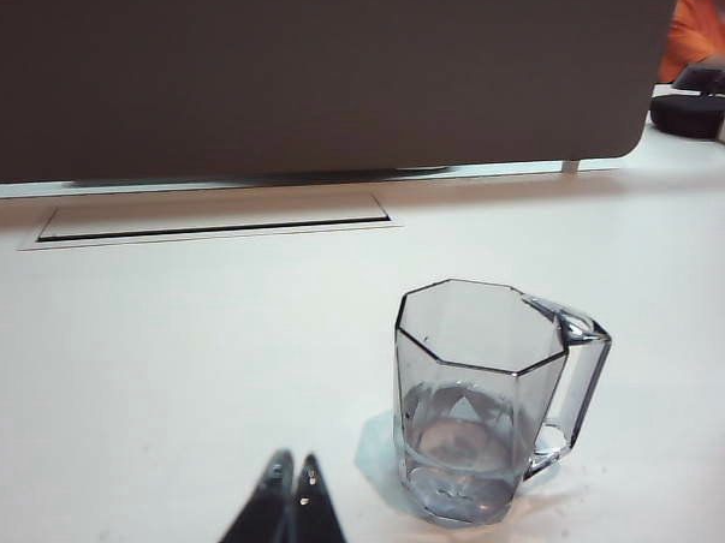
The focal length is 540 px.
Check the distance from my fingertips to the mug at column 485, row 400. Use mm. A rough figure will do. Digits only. 151
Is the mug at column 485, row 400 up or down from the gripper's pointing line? down
